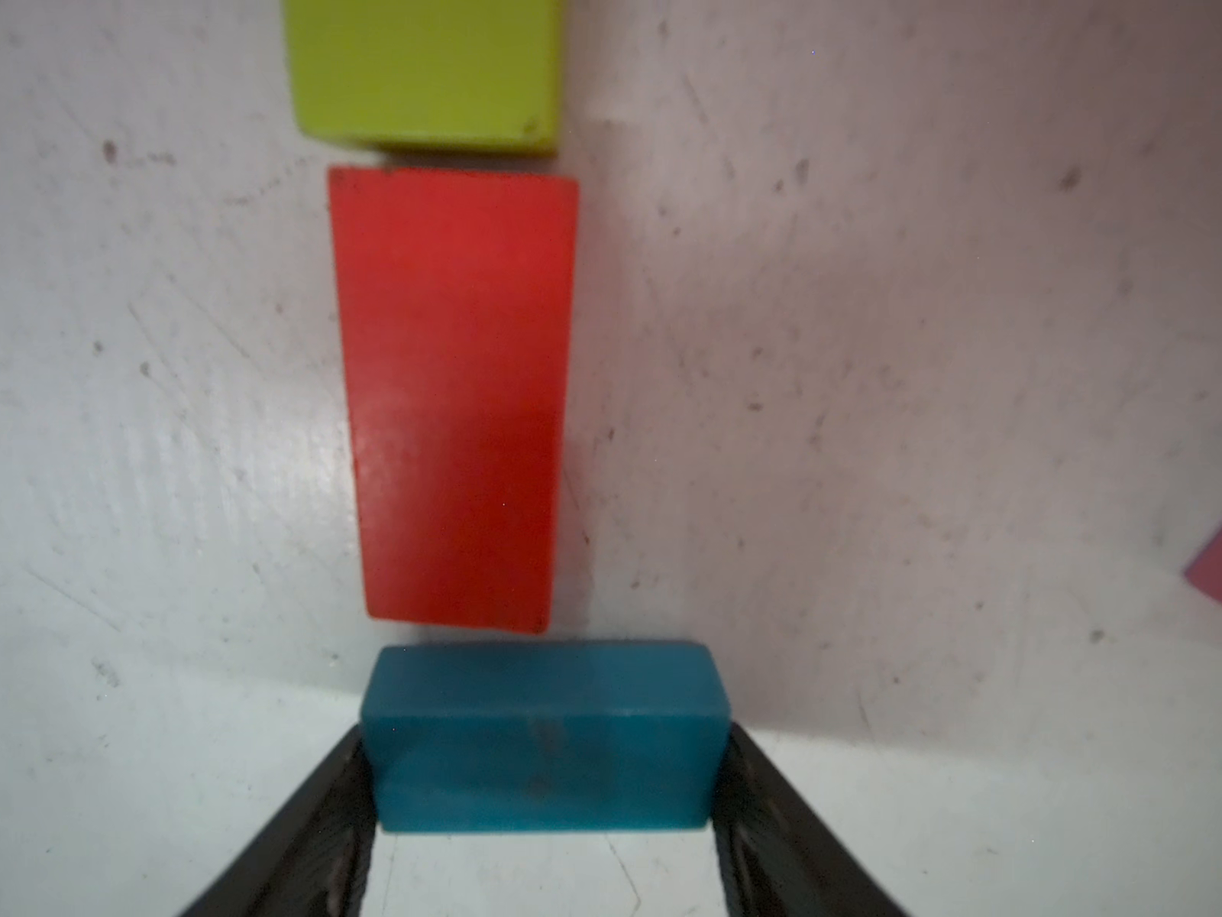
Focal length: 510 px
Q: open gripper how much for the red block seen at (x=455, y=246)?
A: 3.0 cm.
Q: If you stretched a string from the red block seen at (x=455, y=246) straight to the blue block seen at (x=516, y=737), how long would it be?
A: 7.0 cm.
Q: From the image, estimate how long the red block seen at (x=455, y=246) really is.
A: 6.1 cm.
